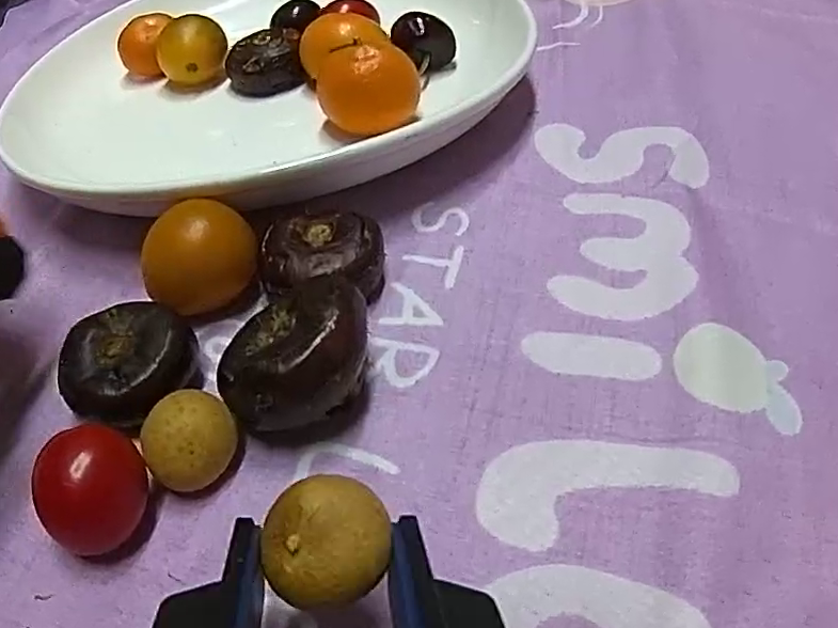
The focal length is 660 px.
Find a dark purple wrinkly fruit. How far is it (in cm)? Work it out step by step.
Location: (336, 241)
Edges: (262, 244), (385, 259)
Apparent span = sqrt((385 - 262)**2 + (259 - 244)**2) = 124 px
Physical span ~ 3.8 cm
Depth = focal length * physical span / apparent span = 660 * 3.8 / 124 = 20.2 cm
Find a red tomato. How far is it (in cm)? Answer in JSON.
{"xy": [87, 477], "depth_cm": 14.6}
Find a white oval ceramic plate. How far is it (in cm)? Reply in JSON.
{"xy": [81, 130], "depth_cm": 29.3}
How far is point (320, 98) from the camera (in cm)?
24.2
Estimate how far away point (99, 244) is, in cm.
24.2
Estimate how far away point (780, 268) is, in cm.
18.3
